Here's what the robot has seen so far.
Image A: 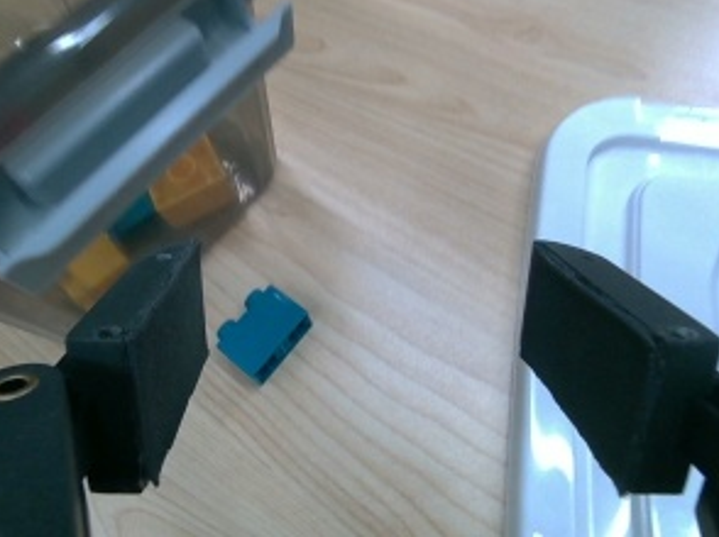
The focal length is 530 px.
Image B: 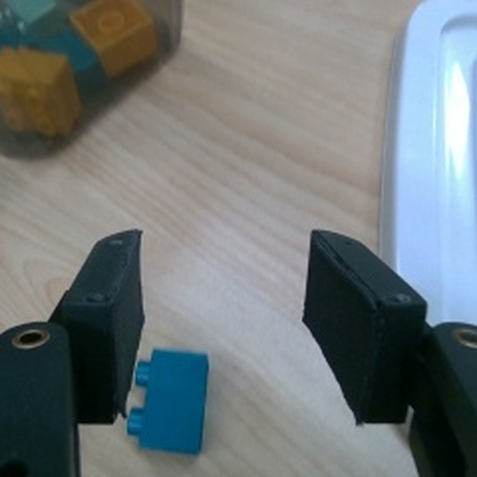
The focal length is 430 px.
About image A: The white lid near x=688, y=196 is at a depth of 209 millimetres.
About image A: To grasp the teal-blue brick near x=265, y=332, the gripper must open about 32 millimetres.
